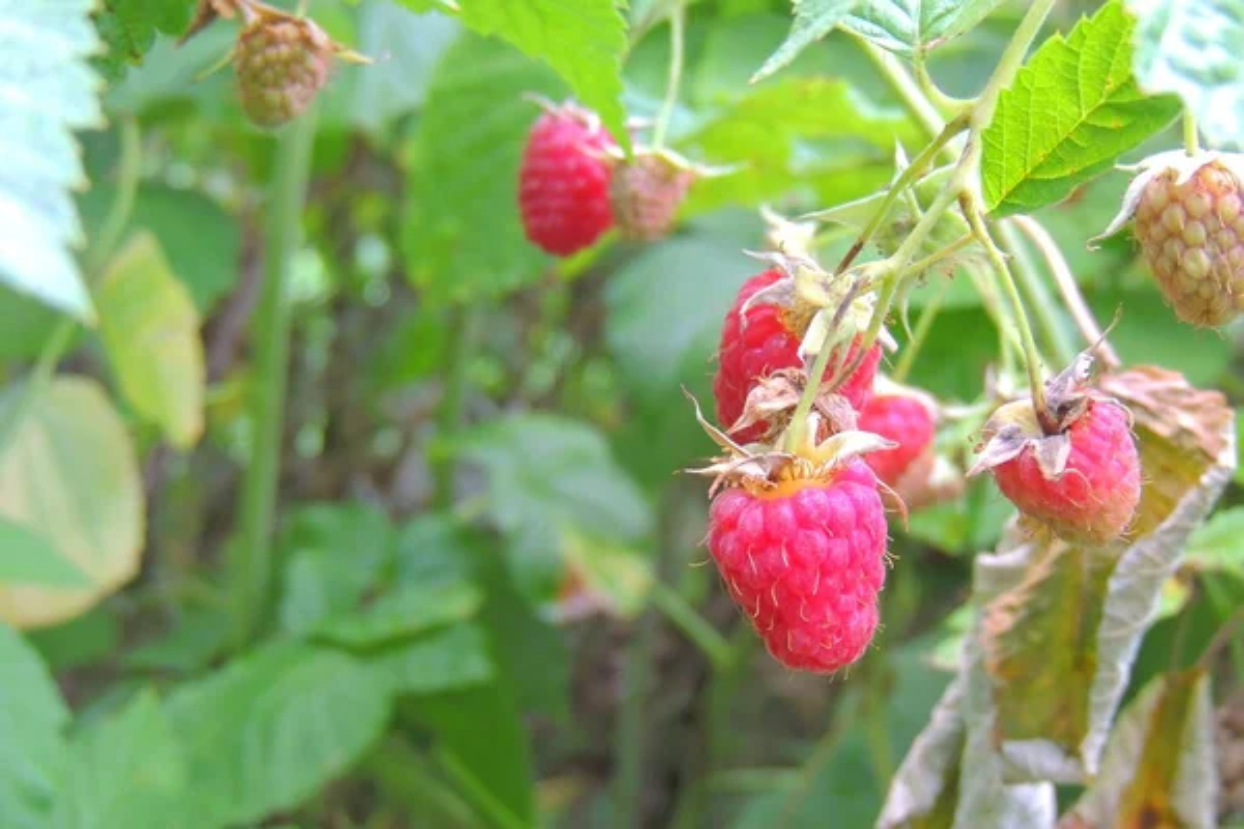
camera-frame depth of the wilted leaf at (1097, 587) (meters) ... 0.287
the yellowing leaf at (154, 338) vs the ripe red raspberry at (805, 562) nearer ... ripe red raspberry
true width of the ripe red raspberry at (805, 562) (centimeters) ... 1.8
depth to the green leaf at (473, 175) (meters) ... 0.405
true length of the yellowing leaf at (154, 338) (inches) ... 1.6
